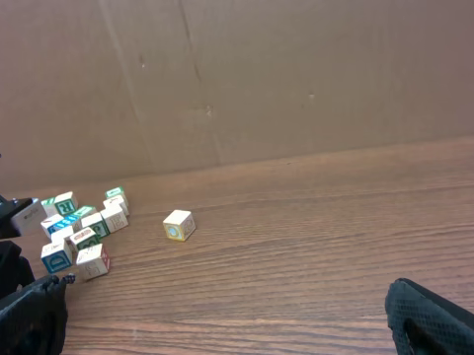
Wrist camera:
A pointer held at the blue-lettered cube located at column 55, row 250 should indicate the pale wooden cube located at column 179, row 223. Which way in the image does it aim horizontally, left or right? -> right
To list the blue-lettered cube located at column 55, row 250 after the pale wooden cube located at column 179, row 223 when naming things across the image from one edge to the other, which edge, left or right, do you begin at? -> right
